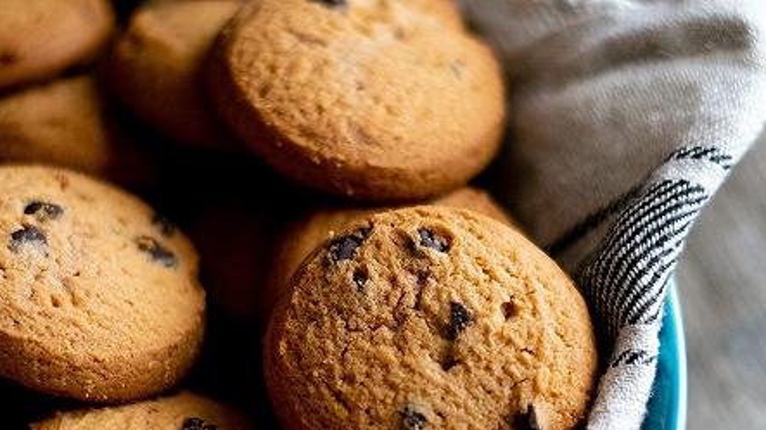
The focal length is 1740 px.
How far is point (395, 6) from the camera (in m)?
0.351
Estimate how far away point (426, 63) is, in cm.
34.1
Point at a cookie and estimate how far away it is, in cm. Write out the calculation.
Location: (427, 356)
Opposite edges: (265, 363), (593, 349)
Apparent size = √((593 − 265)² + (363 − 349)²) = 328 px
Real size ≈ 5.7 cm
Distance from the camera = focal length × real size ÷ apparent size = 1740 × 5.7 ÷ 328 = 30.2 cm
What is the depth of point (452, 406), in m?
0.299
